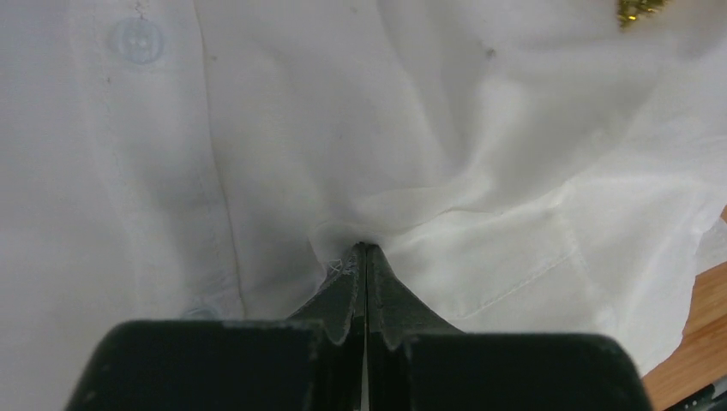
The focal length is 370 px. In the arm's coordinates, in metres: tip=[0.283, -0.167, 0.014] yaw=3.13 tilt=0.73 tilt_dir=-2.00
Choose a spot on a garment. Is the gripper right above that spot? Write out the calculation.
Garment: at (485, 134)
Going straight down, the gripper lands at: (366, 252)
Gap right in the picture ≈ 0.044 m
Gap up in the picture ≈ 0.047 m
Picture right, in the arm's axes = (cos(yaw), sin(yaw)) = (cos(3.13), sin(3.13)) = (-1.000, 0.012)
Picture up, in the arm's axes = (-sin(yaw), cos(yaw)) = (-0.012, -1.000)
Move = gap right × picture right + gap up × picture up = 0.044 × (-1.000, 0.012) + 0.047 × (-0.012, -1.000) = (-0.045, -0.046) m
Goal = tip + move = (0.283, -0.167) + (-0.045, -0.046) = (0.238, -0.213) m
Distance to move = √((-0.045)² + (-0.046)²) = 0.064 m
Lined up (within 0.02 m)? 0.064 ≥ 0.02, so no
